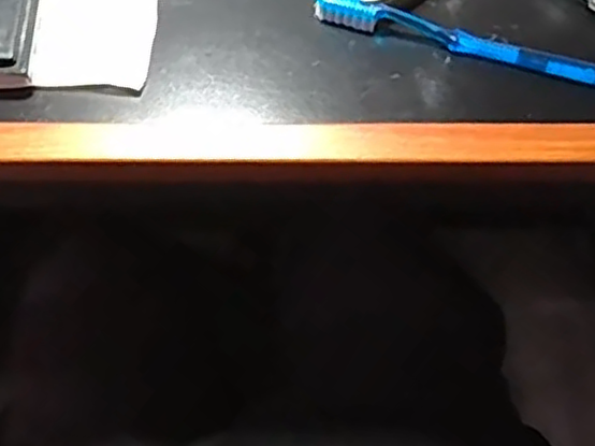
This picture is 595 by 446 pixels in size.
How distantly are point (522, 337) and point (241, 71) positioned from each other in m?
0.914

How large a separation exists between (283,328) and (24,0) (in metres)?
0.319

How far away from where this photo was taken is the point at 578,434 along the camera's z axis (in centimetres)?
114.5

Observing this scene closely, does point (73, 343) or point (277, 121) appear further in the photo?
point (73, 343)

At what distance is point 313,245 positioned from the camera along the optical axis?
0.612 meters

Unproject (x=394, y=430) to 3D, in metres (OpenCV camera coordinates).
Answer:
(0.074, 0.159, 0.572)

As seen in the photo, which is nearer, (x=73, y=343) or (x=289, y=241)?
(x=73, y=343)

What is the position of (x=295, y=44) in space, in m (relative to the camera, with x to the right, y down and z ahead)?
(-0.001, -0.103, 0.417)

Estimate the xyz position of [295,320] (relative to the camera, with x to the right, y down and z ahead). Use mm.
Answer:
(-2, 79, 598)

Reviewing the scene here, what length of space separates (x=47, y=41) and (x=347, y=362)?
0.336 metres

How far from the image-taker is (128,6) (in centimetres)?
41.4

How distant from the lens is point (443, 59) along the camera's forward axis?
0.418 m

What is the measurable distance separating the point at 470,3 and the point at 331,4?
0.287ft

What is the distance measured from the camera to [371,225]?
24.58 inches

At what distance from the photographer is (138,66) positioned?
0.399 m

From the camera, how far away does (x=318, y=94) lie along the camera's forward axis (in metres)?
0.402

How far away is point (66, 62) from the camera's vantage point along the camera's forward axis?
398 millimetres

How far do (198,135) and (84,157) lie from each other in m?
0.059

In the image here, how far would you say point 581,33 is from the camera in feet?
1.485

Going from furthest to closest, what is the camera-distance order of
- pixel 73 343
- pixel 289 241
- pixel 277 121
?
pixel 289 241 → pixel 73 343 → pixel 277 121

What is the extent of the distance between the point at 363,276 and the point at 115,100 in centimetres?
29.1

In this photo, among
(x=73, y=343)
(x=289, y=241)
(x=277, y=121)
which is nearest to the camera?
(x=277, y=121)
